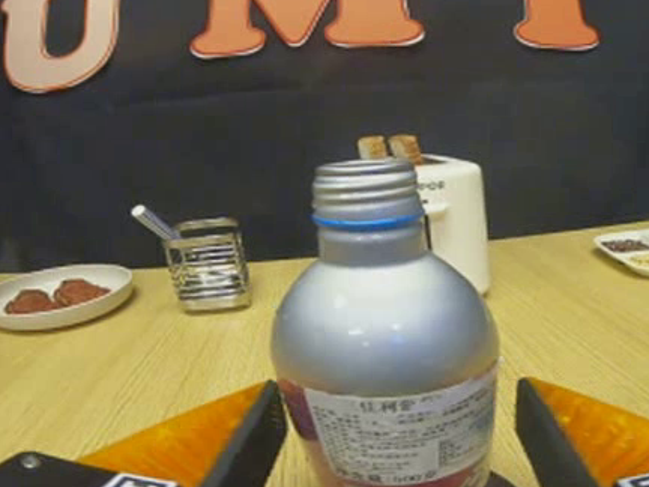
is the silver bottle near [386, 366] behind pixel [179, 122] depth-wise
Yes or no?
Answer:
no
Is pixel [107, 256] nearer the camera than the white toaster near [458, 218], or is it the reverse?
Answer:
the white toaster near [458, 218]
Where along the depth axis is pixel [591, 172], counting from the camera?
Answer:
61.7 cm
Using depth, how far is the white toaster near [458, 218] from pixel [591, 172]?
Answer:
37.0 cm
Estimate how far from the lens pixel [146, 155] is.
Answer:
65.3 cm
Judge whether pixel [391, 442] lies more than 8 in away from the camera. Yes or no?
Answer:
no
